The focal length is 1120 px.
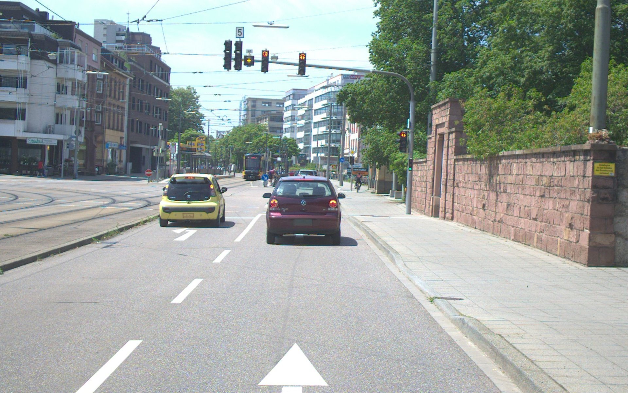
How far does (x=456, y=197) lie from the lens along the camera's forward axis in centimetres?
3561

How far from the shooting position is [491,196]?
28923 mm

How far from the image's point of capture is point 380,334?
10.6m

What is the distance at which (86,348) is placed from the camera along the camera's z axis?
9.63 metres

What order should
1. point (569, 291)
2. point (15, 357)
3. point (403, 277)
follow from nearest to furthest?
point (15, 357), point (569, 291), point (403, 277)

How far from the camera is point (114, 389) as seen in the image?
7.74m

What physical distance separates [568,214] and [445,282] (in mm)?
5421

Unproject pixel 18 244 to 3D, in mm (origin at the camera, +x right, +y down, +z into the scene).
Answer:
(-5430, 950, 20743)

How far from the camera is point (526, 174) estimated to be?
24.3 meters

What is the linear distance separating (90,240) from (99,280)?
765 cm

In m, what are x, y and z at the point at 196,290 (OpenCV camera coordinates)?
(-1.48, 1.25, 14.32)

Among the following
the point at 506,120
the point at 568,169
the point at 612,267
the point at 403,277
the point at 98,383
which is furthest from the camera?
the point at 506,120

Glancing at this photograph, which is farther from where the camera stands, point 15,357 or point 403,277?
point 403,277

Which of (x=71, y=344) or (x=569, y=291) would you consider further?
(x=569, y=291)

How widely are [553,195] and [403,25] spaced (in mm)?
34110

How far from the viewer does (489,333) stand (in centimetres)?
995

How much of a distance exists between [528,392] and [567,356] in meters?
1.05

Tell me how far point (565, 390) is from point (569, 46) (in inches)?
1327

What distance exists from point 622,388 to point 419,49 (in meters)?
44.4

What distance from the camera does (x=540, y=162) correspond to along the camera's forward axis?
22.8 m

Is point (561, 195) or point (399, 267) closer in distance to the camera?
point (399, 267)

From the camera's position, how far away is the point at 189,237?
25.3m

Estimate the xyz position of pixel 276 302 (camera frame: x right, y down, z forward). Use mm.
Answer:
(-415, 1271, 13074)
